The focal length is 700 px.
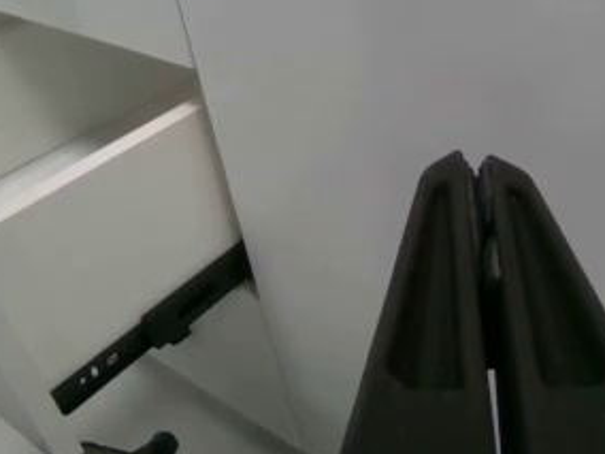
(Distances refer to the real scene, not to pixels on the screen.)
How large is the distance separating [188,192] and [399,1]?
26.5 centimetres

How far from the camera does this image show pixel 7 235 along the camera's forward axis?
1.521 feet

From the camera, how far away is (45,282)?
19.38 inches

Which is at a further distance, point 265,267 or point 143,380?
point 143,380

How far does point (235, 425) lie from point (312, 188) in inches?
19.88

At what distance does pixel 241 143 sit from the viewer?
49.8 cm

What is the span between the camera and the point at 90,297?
0.519 m

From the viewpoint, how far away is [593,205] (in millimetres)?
318

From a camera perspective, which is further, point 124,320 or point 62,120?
point 62,120

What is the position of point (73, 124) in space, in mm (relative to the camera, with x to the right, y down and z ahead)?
(-241, -111, 801)

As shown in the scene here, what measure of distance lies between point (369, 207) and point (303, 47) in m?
0.107

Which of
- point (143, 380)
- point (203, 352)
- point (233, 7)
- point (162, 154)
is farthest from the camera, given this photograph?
point (143, 380)

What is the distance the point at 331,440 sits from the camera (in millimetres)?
688

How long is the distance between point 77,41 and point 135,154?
12.95 inches

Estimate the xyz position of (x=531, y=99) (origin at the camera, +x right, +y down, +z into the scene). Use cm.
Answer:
(10.6, -5.9, 30.9)

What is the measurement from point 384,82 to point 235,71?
124 millimetres

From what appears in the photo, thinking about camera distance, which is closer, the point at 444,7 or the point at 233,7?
the point at 444,7

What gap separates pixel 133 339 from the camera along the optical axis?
552 mm

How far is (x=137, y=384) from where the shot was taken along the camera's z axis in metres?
0.978

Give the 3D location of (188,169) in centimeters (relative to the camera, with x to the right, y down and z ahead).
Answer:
(-8.1, -4.3, 53.8)

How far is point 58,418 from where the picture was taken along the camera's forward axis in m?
0.523

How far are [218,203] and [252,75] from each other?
149mm

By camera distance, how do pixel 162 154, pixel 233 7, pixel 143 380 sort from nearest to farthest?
pixel 233 7 < pixel 162 154 < pixel 143 380
